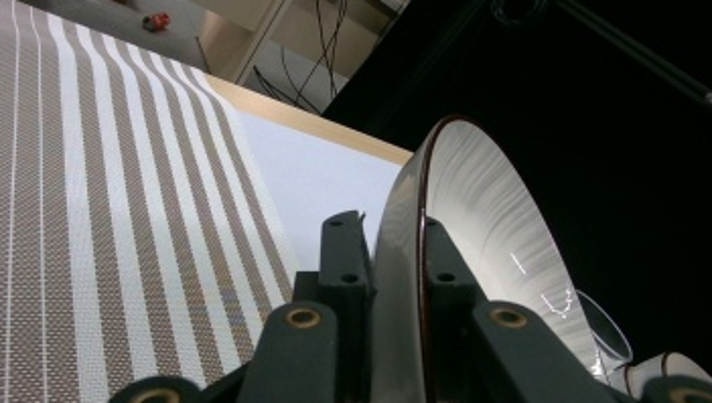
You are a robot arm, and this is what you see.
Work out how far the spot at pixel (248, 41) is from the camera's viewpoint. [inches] approximately 69.3 inches
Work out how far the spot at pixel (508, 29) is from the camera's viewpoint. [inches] approximately 57.7 inches
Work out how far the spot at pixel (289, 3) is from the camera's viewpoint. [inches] approximately 64.9 inches
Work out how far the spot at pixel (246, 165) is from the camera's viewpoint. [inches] approximately 14.8 inches
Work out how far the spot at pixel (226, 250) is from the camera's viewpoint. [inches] approximately 11.4 inches
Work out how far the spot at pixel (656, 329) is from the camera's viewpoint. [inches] approximately 44.6 inches
